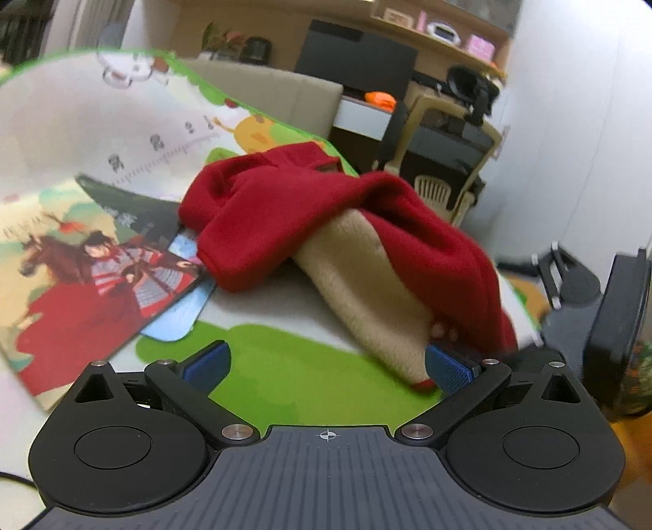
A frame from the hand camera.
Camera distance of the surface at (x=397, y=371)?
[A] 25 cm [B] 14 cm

A

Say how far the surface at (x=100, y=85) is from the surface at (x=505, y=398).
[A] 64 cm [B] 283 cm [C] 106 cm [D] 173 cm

A

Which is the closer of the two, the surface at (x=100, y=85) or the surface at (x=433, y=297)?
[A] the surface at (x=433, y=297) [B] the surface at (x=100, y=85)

A

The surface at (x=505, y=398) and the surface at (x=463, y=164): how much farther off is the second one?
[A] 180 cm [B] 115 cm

B

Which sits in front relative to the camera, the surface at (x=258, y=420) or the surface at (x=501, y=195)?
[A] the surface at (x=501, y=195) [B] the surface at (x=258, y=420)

B

